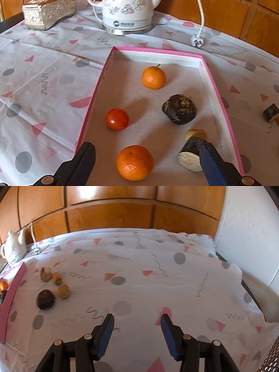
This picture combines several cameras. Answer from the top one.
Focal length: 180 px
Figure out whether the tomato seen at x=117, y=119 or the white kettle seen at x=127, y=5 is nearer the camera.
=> The tomato
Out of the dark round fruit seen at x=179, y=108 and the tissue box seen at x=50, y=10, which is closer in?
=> The dark round fruit
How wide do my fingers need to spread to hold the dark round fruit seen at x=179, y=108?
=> 1.6 inches
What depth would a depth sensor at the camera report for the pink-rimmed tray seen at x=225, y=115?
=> 9.1 inches
